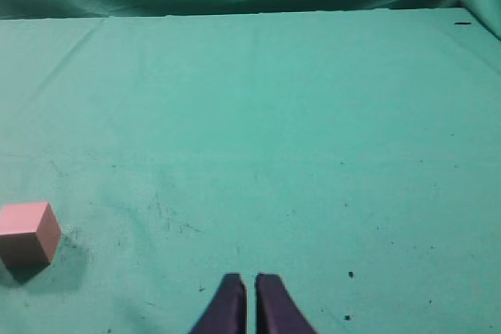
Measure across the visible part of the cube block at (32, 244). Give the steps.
Physical size ~ 4.8 cm
Endpoints: (9, 205), (45, 266)
Apparent size = sqrt((45 - 9)**2 + (266 - 205)**2) = 71 px
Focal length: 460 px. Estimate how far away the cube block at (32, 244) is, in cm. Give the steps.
Depth = focal length * physical size / apparent size = 460 * 4.8 / 71 = 31.1 cm
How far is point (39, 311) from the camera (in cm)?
28.2
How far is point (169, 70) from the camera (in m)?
0.536
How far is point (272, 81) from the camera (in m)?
0.499
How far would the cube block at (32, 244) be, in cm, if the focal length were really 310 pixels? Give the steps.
Depth = focal length * physical size / apparent size = 310 * 4.8 / 71 = 21.0 cm
